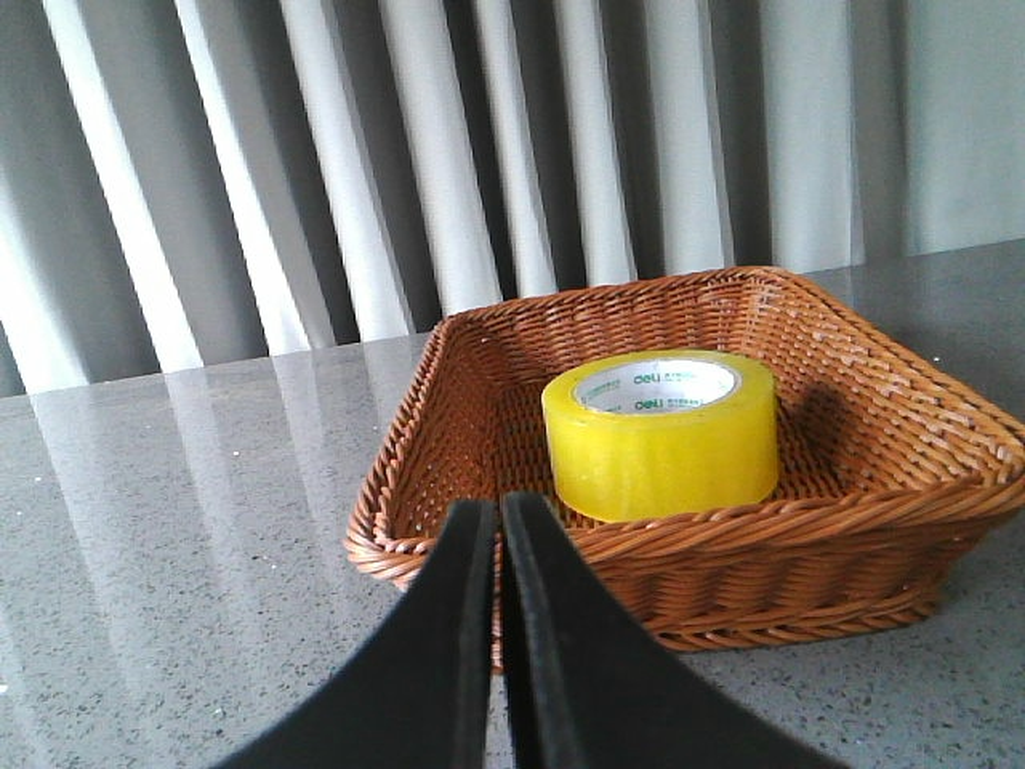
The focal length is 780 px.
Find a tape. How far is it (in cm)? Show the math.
Position in the image: (660, 433)
Edges: (550, 448), (773, 417)
Size in pixels = √((773 - 550)² + (448 - 417)²) = 225 px
True size ≈ 10.3 cm
Depth = focal length · true size / size in pixels = 780 · 10.3 / 225 = 35.7 cm
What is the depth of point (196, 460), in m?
0.557
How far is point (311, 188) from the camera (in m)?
0.768
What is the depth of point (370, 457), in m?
0.512
